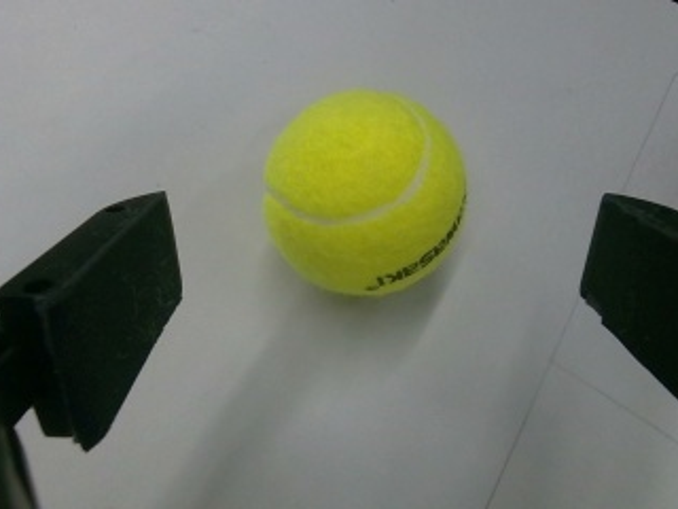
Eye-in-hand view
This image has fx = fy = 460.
[INFO] the spot at pixel [191, 281]–the ball near [367, 189] distance: 8.1 cm
[INFO] the spot at pixel [66, 26] camera depth: 21.4 cm
[INFO] the spot at pixel [564, 196]–the spot at pixel [85, 247] distance: 19.2 cm
